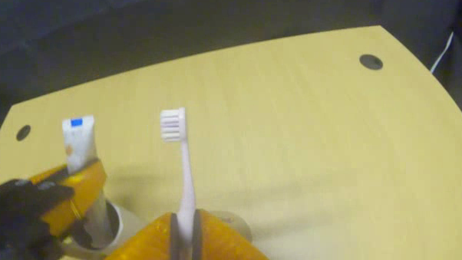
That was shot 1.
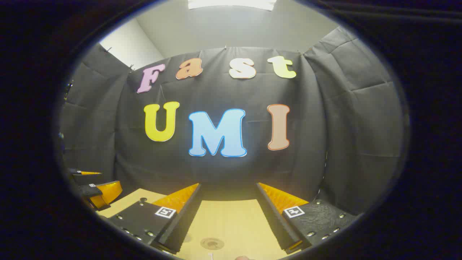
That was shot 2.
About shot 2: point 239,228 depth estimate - 39.0 centimeters
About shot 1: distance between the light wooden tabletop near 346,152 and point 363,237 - 15.4 centimeters
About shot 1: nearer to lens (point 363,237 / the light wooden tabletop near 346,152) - point 363,237
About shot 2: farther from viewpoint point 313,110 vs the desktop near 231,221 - point 313,110
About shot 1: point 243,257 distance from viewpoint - 9.8 centimeters
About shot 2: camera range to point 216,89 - 71.5 centimeters
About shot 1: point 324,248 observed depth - 28.8 centimeters
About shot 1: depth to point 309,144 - 40.6 centimeters
